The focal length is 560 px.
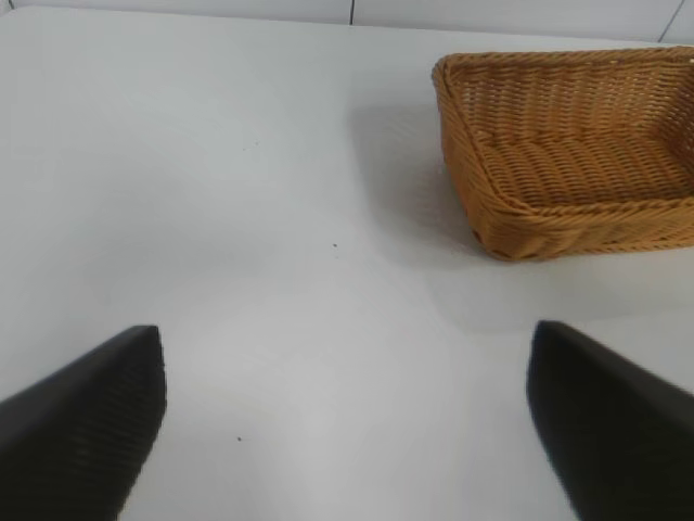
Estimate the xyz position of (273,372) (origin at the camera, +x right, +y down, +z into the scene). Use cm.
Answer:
(-5.3, 8.4, 37.1)

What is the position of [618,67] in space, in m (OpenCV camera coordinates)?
(0.235, -0.158, 0.500)

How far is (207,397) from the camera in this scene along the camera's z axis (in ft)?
1.173

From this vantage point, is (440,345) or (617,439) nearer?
(617,439)

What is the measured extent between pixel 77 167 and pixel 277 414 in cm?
28.4

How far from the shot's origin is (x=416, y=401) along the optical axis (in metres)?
0.366

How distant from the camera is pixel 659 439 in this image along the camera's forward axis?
78 millimetres

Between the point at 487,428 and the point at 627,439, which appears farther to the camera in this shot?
the point at 487,428

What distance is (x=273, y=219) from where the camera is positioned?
1.500ft

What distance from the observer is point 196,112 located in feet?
1.773

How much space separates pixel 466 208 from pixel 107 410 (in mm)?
361

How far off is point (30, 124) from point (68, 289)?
0.200 m

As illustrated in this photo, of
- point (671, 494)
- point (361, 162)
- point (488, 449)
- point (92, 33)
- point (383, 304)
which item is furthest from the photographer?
point (92, 33)

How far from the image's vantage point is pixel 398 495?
32.9cm

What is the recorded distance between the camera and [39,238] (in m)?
0.428

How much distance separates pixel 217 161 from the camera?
1.634ft

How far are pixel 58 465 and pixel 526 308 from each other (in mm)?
377

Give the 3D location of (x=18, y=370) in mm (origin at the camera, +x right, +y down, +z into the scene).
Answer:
(-214, 80, 360)

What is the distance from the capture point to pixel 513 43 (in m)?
0.674

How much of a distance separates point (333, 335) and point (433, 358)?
0.232 ft

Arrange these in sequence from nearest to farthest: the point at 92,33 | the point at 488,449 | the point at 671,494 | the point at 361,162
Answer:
the point at 671,494
the point at 488,449
the point at 361,162
the point at 92,33

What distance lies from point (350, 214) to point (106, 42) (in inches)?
13.87

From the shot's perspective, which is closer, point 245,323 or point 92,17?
point 245,323
